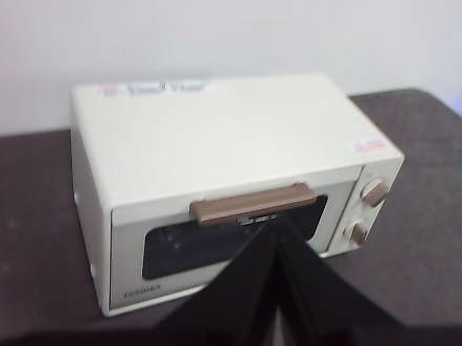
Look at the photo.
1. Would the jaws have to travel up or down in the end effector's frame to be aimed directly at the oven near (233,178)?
Move the gripper down.
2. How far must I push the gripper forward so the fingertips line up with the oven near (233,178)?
33.9 centimeters ahead.
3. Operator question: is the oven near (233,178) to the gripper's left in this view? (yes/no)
Yes
